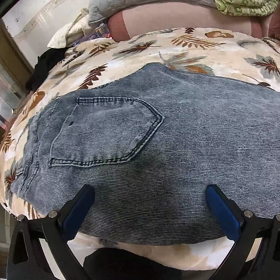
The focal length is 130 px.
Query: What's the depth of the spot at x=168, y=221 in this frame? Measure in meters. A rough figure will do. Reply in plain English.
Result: From where the picture was taken, the spot at x=168, y=221 is about 0.08 meters away.
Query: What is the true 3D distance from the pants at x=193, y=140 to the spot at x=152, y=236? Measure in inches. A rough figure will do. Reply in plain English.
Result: Going straight from the pants at x=193, y=140 to the spot at x=152, y=236 covers 4 inches.
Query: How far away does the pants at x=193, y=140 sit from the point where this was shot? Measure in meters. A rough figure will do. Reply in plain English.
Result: The pants at x=193, y=140 sits 0.12 meters from the camera.
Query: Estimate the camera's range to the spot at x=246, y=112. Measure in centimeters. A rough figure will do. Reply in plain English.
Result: From the lens, the spot at x=246, y=112 is about 11 centimeters away.
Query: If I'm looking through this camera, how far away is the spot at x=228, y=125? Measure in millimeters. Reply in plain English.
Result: The spot at x=228, y=125 lies at roughly 112 millimeters from the camera.
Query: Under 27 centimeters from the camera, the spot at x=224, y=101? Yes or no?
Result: yes
